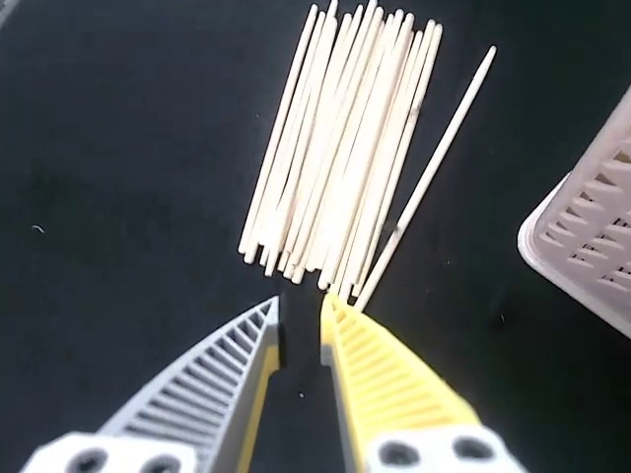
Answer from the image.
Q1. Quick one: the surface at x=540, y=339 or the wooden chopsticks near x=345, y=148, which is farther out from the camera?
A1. the wooden chopsticks near x=345, y=148

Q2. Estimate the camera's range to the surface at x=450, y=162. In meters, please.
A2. ~0.265 meters

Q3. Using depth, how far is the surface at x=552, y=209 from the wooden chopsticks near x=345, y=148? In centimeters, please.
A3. ~12.4 centimeters

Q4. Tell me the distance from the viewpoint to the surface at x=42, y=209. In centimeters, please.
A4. ~31.2 centimeters

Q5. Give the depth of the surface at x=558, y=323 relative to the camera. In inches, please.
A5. ~9.0 inches

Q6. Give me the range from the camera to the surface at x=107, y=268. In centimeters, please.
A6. ~28.9 centimeters

